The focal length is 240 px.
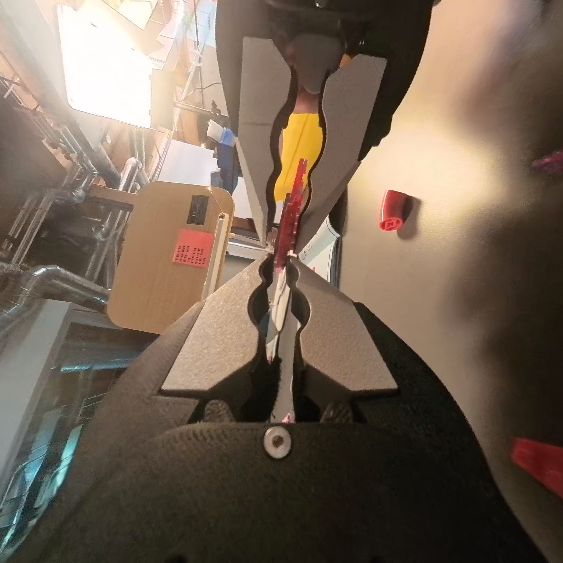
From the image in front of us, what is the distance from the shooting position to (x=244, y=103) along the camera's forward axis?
119mm

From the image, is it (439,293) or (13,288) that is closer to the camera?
(439,293)

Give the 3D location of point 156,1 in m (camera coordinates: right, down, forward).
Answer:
(-2.167, -4.859, 4.092)

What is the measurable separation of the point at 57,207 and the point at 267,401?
369.0 cm

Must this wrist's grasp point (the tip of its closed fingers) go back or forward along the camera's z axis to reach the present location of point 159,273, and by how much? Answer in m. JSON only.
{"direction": "forward", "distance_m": 0.365}

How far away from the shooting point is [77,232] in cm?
289.0

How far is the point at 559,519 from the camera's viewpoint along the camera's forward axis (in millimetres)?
71

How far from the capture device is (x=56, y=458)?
3233mm

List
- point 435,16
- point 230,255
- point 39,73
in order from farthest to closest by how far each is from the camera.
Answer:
point 230,255 → point 39,73 → point 435,16

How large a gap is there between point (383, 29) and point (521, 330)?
135 mm

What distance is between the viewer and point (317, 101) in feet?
0.516

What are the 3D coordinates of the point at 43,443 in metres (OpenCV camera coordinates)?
(-2.858, 1.940, 2.833)

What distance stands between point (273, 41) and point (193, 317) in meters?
0.128

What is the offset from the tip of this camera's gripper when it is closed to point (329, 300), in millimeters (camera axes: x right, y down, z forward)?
(20, 23, -55)

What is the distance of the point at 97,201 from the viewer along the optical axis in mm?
2830

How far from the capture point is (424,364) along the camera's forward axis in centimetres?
7.1

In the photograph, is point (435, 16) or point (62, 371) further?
point (62, 371)

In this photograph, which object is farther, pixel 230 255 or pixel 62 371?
pixel 230 255

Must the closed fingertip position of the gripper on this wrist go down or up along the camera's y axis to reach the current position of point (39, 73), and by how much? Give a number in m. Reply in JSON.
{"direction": "up", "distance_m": 1.700}

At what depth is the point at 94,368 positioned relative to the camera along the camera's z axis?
12.756 ft

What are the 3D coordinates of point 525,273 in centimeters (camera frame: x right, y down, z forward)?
(9.5, -0.3, 9.2)

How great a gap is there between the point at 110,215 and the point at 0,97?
1.285m

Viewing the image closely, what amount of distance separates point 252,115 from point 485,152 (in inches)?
4.67

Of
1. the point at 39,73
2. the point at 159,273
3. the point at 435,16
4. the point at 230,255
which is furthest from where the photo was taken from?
the point at 230,255

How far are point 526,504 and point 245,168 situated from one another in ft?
0.591

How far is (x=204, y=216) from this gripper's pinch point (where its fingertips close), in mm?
435

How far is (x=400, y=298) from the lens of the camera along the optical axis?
159mm
